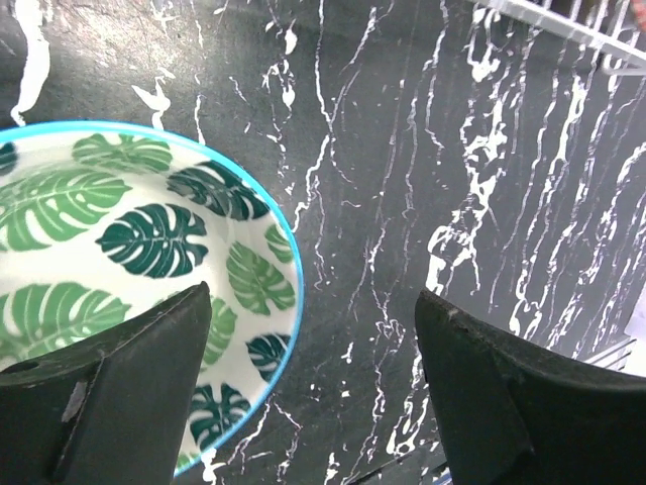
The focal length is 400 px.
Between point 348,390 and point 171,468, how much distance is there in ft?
0.58

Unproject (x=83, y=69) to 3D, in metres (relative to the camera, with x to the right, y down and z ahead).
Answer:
(-0.077, -0.059, 0.130)

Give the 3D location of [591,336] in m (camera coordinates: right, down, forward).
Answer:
(0.385, 0.128, 0.545)

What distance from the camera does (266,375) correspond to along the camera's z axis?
0.495 feet

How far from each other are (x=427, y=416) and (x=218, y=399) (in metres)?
0.26

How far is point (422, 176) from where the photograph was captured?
24.1 cm

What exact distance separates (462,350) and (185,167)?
8.9 cm

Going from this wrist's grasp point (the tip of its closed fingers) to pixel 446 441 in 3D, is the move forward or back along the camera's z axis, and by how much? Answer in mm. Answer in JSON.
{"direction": "back", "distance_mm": 37}

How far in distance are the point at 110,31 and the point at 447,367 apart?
15.1cm

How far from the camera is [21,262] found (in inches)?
5.10

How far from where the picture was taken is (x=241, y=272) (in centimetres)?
15.2

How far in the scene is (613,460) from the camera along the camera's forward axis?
54 mm

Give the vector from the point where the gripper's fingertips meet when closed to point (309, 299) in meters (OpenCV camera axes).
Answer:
(-0.002, 0.012, 0.074)

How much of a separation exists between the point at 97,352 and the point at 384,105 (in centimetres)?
17.5

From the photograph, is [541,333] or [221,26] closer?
[221,26]

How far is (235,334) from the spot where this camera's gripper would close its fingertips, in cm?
3.6

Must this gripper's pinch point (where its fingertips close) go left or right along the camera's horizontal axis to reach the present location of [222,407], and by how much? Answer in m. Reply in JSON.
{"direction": "left", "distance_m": 0.034}

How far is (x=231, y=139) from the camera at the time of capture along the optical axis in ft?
0.55

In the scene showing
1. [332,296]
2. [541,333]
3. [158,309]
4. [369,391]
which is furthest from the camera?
[541,333]

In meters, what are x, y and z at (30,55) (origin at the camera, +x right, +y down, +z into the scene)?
(-0.089, -0.059, 0.122)

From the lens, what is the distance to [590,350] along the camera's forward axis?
22.30 inches

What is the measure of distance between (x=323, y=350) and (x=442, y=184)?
0.13m

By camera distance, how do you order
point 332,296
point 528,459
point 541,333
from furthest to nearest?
point 541,333 > point 332,296 > point 528,459

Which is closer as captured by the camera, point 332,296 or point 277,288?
point 277,288

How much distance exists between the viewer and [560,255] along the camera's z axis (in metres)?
0.39

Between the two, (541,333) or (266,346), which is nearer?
(266,346)

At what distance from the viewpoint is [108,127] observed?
92 mm
